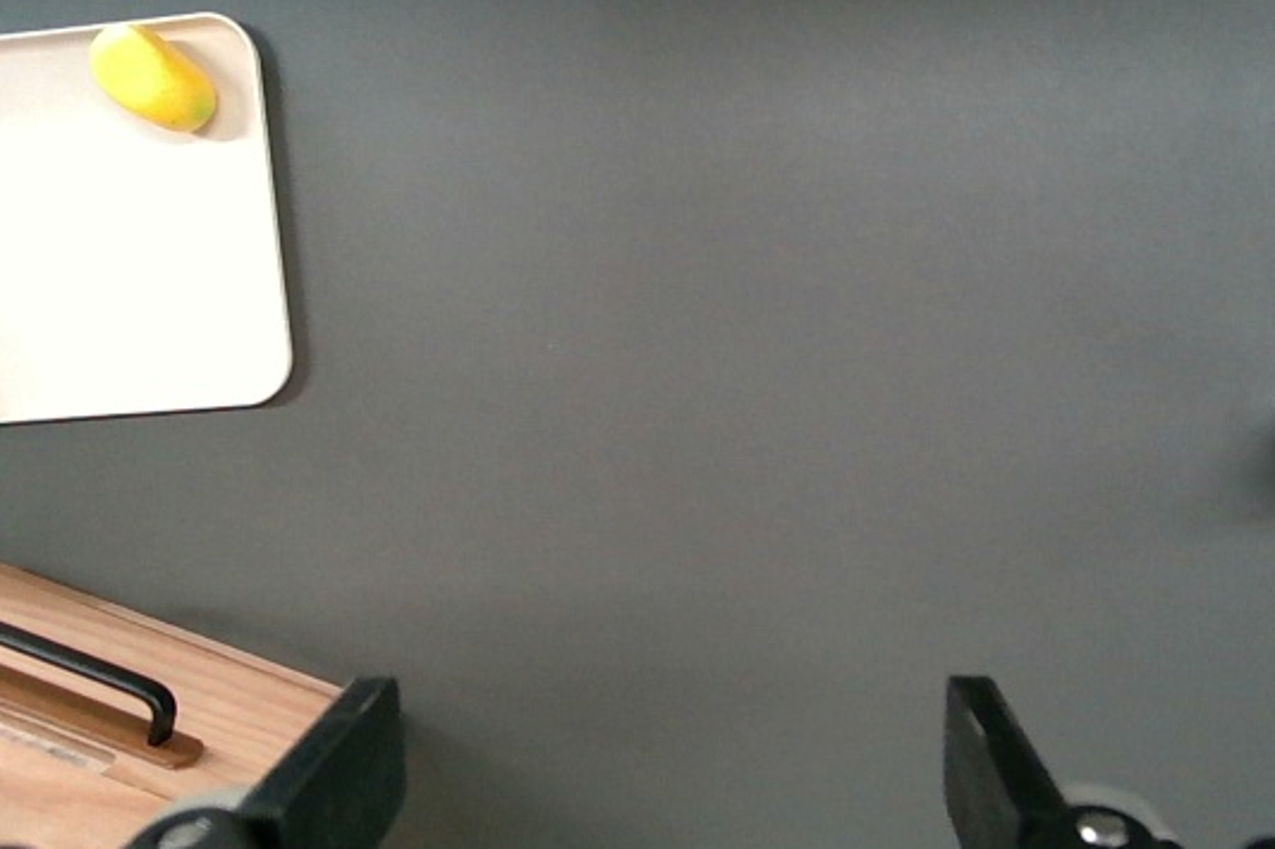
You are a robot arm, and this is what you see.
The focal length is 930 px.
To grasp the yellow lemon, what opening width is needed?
0.049m
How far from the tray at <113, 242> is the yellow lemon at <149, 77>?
0.128m
